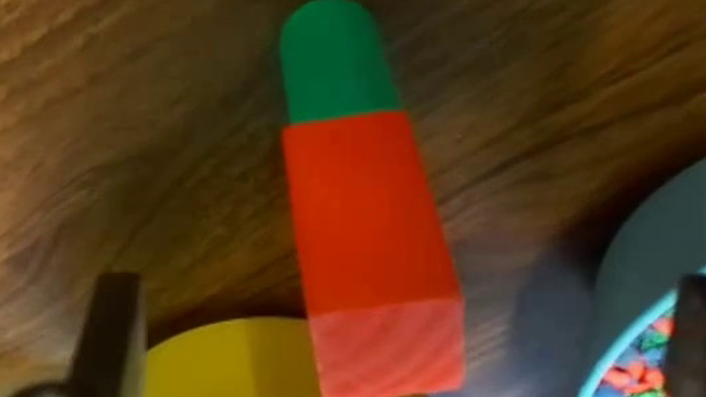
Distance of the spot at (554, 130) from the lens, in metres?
Somewhere near 0.320 metres.
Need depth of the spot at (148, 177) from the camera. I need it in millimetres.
It's 310 millimetres away.
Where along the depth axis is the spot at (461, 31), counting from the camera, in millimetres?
291 millimetres from the camera.
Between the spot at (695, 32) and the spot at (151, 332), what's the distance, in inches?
I'd say 8.2 inches.
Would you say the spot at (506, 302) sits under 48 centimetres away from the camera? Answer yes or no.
Yes
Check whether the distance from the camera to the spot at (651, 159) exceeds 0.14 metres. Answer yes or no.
Yes
